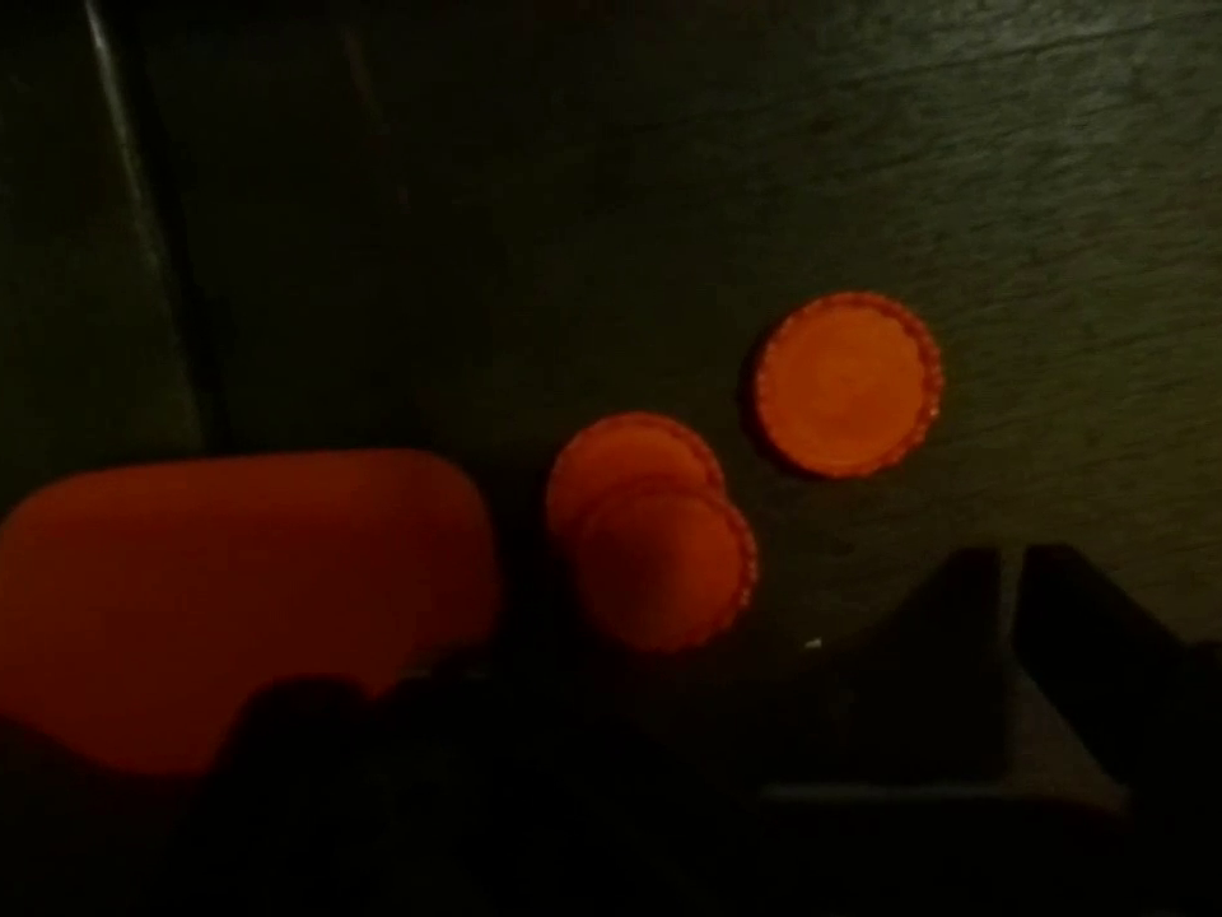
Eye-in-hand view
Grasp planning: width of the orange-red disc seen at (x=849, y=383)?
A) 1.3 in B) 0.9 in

A)

